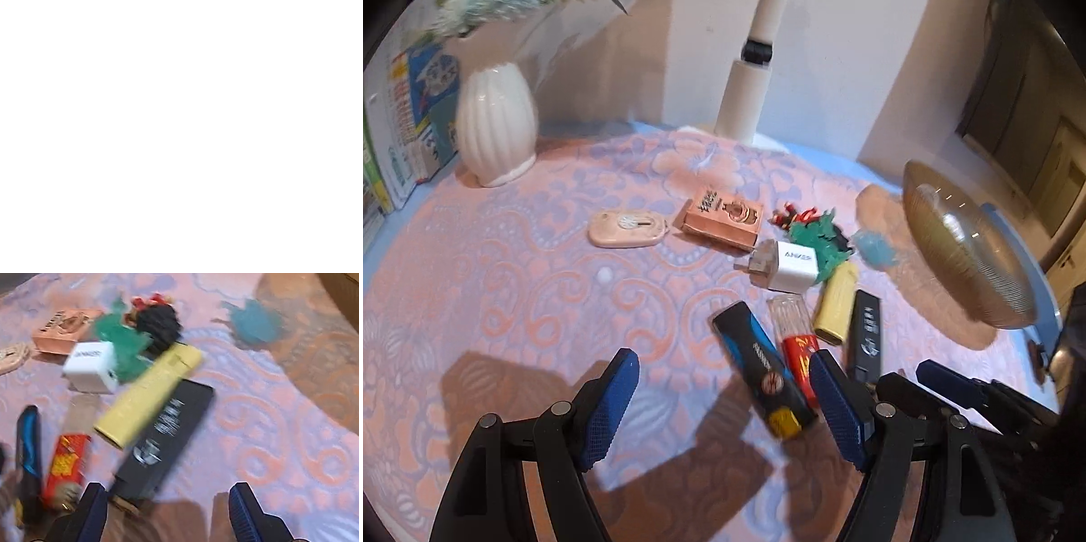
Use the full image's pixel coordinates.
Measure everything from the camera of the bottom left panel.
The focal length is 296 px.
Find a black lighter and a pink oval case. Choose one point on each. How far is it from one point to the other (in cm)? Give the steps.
Black lighter: at (164, 439), depth ~ 14.8 cm
Pink oval case: at (3, 360), depth ~ 23.7 cm
Gap across the image ~ 15.8 cm
Depth gap = 23.7 - 14.8 = 8.9 cm
Distance = sqrt(gap across the image**2 + depth gap**2) = sqrt(15.8**2 + 8.9**2) = 18.1 cm
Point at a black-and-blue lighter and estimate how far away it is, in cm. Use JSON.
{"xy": [28, 453], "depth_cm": 15.7}
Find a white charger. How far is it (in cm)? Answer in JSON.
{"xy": [91, 364], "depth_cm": 17.5}
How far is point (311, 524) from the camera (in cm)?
11.6
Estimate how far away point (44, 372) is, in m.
0.222
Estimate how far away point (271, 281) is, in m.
0.224
